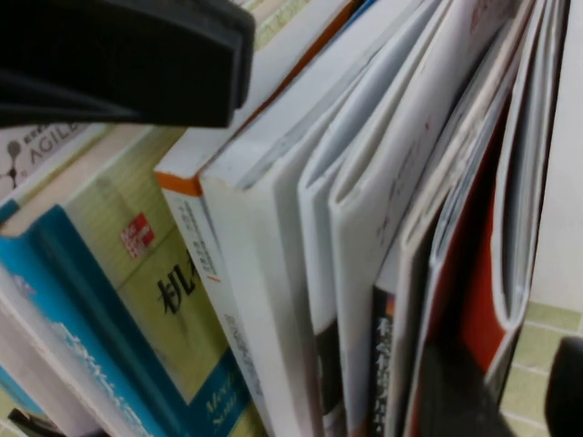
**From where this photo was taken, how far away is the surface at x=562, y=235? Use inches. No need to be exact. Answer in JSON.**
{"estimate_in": 15}

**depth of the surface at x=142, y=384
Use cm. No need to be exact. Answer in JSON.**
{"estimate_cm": 21}

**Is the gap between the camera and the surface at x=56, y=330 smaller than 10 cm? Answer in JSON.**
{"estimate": false}

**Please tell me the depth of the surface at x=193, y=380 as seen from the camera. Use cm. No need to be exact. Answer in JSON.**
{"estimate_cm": 24}

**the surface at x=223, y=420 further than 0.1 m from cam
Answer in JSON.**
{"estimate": true}

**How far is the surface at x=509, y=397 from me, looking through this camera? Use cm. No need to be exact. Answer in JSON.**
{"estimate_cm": 38}

